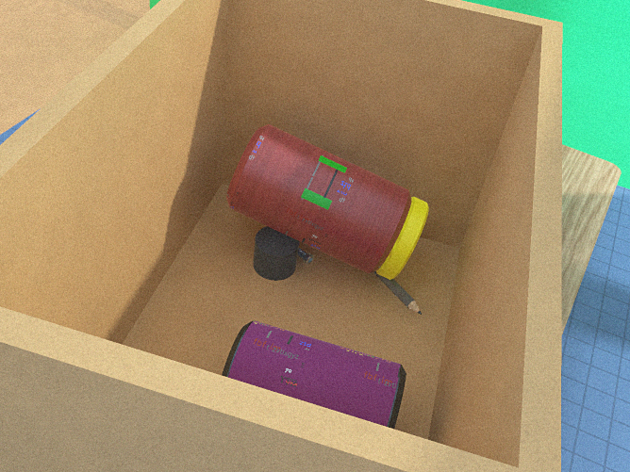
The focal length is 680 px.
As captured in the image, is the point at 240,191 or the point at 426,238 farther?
the point at 426,238

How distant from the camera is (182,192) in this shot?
0.548 metres

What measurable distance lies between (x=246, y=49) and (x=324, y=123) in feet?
0.293

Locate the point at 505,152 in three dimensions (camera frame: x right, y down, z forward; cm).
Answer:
(13.7, -6.0, 49.5)

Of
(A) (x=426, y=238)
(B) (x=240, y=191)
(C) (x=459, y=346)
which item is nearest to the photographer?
(C) (x=459, y=346)

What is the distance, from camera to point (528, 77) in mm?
480

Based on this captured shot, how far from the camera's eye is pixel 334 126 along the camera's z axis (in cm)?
58.0

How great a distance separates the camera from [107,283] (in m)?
0.448

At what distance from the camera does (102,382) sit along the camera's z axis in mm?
235

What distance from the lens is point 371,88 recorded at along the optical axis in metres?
0.548

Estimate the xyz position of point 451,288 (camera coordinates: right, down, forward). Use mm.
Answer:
(117, 45, 589)

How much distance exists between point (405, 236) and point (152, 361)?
31.4cm

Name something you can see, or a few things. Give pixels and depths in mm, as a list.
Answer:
- cylinder (274, 254): 551 mm
- jar (326, 203): 518 mm

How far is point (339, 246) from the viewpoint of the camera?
20.90 inches

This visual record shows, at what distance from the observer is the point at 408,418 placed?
48.8cm

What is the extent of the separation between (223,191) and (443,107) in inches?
8.79

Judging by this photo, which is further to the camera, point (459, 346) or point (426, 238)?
point (426, 238)

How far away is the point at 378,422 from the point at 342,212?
0.172 meters
